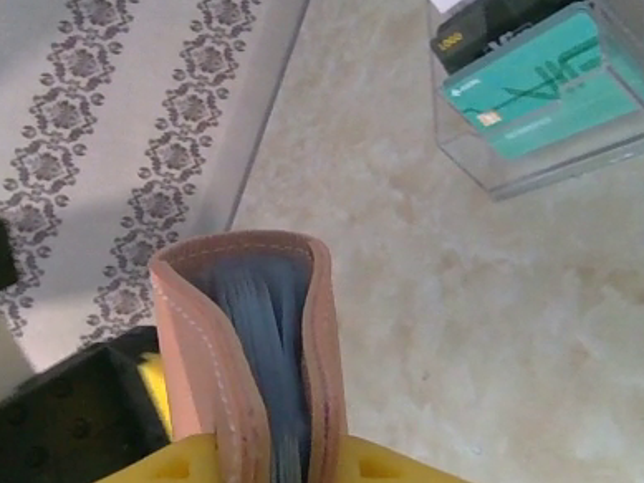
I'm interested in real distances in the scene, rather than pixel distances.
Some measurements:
Question: What is the distance between the point at (x=136, y=303) and the point at (x=345, y=467), measured point to point? Tell me briefly.
Answer: My estimate is 70.3 centimetres.

Question: What's the distance to the point at (x=323, y=105) from the camera position? Tell me briefly.
Answer: Its depth is about 61.0 centimetres.

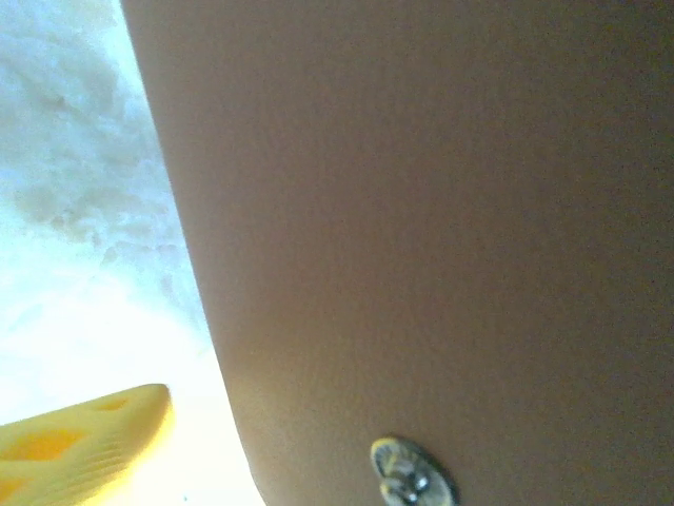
Question: What is the distance between the point at (x=223, y=436) and the point at (x=100, y=337), measured point to point? Tell me briefly.
Answer: My estimate is 10.6 centimetres.

Question: What's the distance to the point at (x=95, y=293) from the camera position? Tell me briefly.
Answer: Its depth is about 24.5 centimetres.

